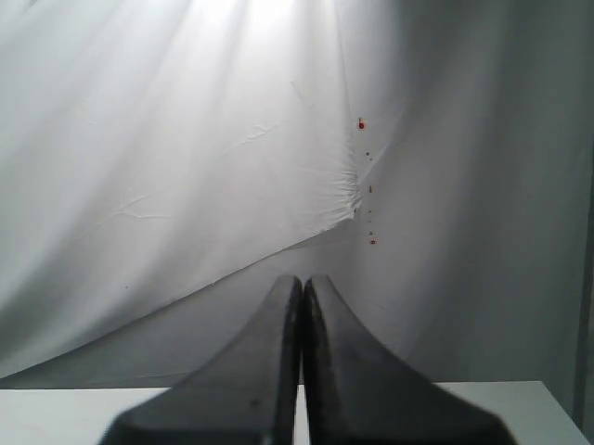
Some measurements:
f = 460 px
Looking at this photo, what's the depth of the surface at [586, 196]? Give it in mm.
Answer:
992mm
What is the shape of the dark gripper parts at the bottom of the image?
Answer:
Tapered, narrowing toward the top
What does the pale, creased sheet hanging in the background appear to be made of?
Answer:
Fabric or flexible sheeting
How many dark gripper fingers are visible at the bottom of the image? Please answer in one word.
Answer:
Two
